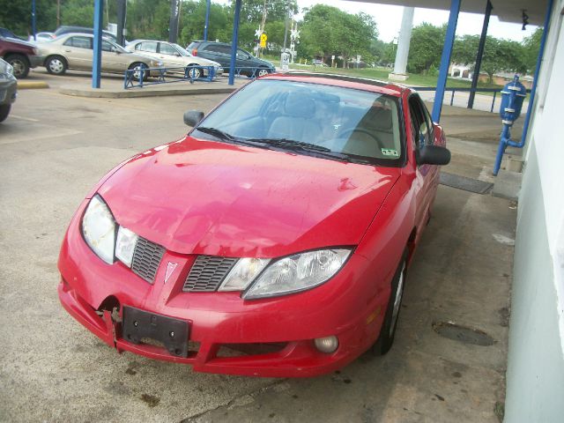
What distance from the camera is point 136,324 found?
256 cm

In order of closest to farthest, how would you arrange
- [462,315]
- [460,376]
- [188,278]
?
[188,278] < [460,376] < [462,315]

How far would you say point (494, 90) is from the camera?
20.8m

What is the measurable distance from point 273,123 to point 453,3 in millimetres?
8644

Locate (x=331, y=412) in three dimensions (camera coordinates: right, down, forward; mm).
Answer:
(248, 1005, 2799)

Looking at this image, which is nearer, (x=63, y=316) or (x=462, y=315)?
(x=63, y=316)

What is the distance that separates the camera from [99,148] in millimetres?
8156

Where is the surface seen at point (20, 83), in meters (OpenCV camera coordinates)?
(-6.68, -3.28, 14.34)

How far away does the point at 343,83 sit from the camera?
4.43m

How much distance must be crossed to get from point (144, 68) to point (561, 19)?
12.4 meters

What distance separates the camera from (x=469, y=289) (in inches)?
179

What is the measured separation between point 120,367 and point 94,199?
3.04 feet

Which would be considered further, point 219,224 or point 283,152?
point 283,152

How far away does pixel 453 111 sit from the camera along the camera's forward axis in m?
20.5

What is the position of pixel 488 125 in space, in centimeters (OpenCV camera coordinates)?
(645, -268, 1750)

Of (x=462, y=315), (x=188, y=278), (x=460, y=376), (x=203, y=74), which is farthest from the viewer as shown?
(x=203, y=74)

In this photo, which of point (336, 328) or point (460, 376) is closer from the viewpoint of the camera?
point (336, 328)

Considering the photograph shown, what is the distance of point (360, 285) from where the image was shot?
8.69 ft

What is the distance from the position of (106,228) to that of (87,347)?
2.46ft

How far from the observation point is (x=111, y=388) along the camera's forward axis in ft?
9.25

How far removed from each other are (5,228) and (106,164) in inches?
104

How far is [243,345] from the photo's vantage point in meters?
2.60

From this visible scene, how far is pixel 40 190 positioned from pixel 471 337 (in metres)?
4.46
